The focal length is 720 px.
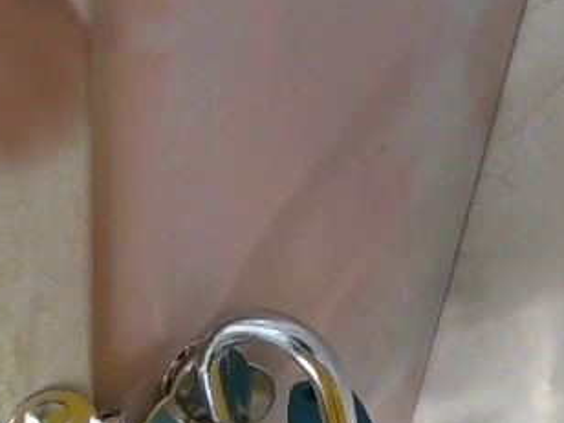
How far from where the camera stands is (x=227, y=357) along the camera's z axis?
0.094 metres

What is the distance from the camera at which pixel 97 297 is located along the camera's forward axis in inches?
3.20

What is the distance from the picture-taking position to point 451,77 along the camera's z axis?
0.106 m

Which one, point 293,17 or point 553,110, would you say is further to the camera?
point 553,110

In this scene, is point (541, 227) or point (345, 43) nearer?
point (345, 43)

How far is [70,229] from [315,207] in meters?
0.035

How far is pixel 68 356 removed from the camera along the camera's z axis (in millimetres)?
82

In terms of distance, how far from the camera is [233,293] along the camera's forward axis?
0.094m

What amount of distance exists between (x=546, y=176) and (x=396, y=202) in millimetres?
26

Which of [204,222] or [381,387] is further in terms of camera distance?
[381,387]

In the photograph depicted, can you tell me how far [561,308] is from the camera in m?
0.115

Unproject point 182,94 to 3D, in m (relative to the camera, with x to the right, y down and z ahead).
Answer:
(-0.010, -0.012, 0.078)

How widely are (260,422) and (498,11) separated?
7.2cm

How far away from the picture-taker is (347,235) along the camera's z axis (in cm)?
10.5

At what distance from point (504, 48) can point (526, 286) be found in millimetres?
40

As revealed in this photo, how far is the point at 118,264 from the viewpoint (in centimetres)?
8.1

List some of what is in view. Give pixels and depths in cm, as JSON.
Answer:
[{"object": "large pink illustrated rectangular tin", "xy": [297, 94], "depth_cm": 8.8}]

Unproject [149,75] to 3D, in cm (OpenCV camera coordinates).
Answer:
(-1.3, -1.4, 7.5)
